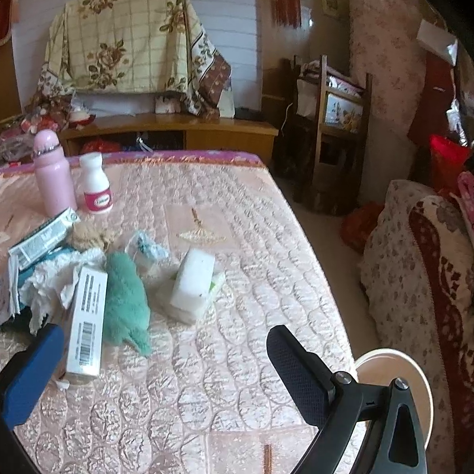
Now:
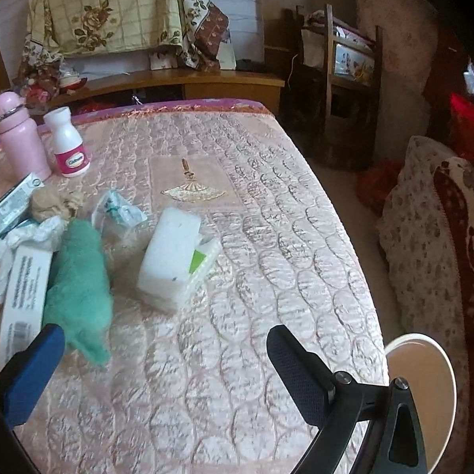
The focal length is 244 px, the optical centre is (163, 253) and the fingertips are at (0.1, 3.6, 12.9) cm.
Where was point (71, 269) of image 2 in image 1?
[122, 287]
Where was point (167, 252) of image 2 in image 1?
[195, 278]
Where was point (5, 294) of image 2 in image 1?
[72, 302]
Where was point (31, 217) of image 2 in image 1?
[70, 246]
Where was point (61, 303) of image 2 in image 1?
[118, 309]
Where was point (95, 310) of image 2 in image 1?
[142, 316]
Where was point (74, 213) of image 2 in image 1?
[107, 246]
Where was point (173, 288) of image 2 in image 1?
[198, 303]
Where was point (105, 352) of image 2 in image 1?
[147, 347]
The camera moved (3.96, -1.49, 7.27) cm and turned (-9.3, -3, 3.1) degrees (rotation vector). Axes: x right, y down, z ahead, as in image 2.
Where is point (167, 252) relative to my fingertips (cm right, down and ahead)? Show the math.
Same point in image 1: (195, 278)
Lens distortion: small
With the camera's turn undone = (195, 278) rotated by (9.3, 3, -3.1) degrees = (208, 236)
Disparity in x = 208 − 167 = 41 px
Pixels from centre = 208 − 163 = 45 px
Depth = (focal length × move right − pixels from centre × move ahead) ÷ disparity = (244 × 3.96 − 45 × 7.27) ÷ 41 = (966.24 − 327.15) ÷ 41 = 639.09 ÷ 41 = 15.6 cm
Right of the camera = (x − centre x) × depth ÷ focal length = (167 − 163) × 15.6 ÷ 244 = 0.3 cm
Down from the camera = (y − centre y) × depth ÷ focal length = (252 − 253) × 15.6 ÷ 244 = -0.1 cm
From the fingertips = (right, down, depth) − fingertips = (0.3, -0.1, 15.6) − (0.1, 3.6, 12.9) = (0.2, -3.7, 2.7) cm
Would the fingertips close on that exact spot? no
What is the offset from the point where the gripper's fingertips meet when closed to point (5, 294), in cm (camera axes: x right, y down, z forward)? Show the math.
Same point in image 1: (72, 302)
Lens distortion: too large to triangulate
Estimated depth ≈ 13.7 cm
Right of the camera ≈ -10.6 cm
Down from the camera ≈ 2.8 cm
From the fingertips = (right, down, depth) − fingertips = (-10.6, 2.8, 13.7) − (0.1, 3.6, 12.9) = (-10.7, -0.8, 0.8) cm
Would the fingertips close on that exact spot? no
